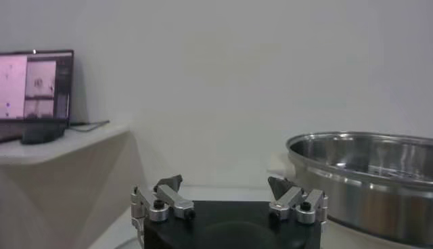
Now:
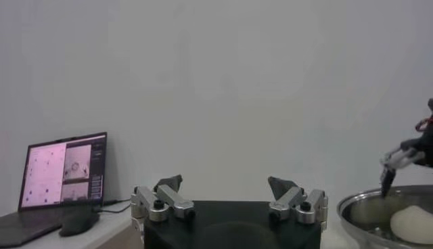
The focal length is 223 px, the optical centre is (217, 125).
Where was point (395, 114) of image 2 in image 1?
[363, 69]
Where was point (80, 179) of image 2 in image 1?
[45, 97]
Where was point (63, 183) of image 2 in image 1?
[26, 98]
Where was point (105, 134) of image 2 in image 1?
[71, 53]
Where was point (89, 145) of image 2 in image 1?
[54, 62]
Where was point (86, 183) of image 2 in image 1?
[52, 101]
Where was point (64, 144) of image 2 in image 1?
[25, 57]
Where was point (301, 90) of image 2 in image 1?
[281, 31]
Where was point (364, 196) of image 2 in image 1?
[314, 136]
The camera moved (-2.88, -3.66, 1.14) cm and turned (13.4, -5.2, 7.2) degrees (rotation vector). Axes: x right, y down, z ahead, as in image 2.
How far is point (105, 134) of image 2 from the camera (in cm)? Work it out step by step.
Match in image 1: (71, 53)
Lens distortion: small
Corrected for the turn = (71, 53) rotated by (-13.4, 5.2, -7.2) degrees = (99, 125)
Disparity in y = 125 - 134 = -9 px, too small to triangulate
Depth: about 80.9 cm
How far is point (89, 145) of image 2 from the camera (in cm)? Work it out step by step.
Match in image 1: (54, 62)
Lens distortion: small
Corrected for the turn = (54, 62) rotated by (-13.4, 5.2, -7.2) degrees = (84, 135)
Disparity in y = 135 - 145 = -10 px
Pixels from centre = 135 - 125 = 10 px
Depth = (focal length * move down - pixels from centre * move ahead) / disparity = (223 * (-3.66) - 10 * 1.14) / (-10) = (-816.18 - 11.4) / (-10) = -827.58 / (-10) = 82.8 cm
